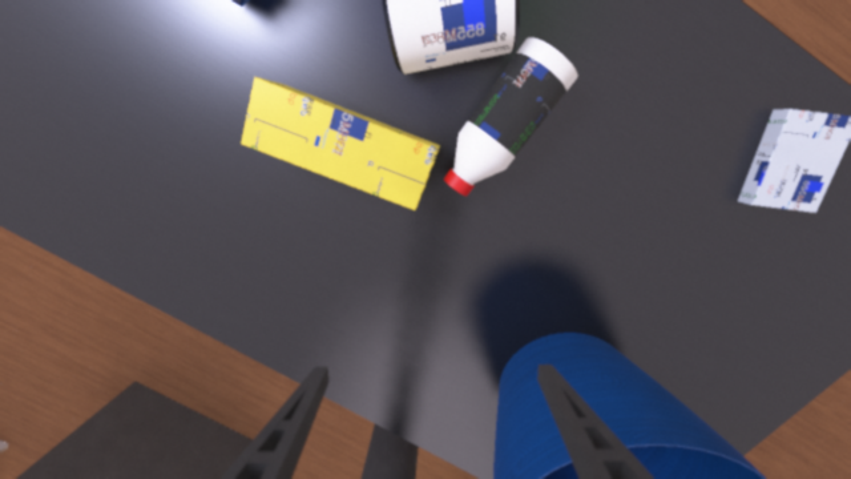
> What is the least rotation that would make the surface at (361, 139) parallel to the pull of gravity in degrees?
90
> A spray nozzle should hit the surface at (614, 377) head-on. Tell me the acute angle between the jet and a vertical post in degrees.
80
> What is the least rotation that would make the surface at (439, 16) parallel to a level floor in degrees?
9
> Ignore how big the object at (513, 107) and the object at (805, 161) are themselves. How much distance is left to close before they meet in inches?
8.3
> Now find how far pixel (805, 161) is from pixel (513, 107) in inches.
12.0
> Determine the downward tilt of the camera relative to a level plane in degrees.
72
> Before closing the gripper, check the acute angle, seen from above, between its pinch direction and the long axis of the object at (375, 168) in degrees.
22
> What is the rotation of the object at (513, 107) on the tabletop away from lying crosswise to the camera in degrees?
55
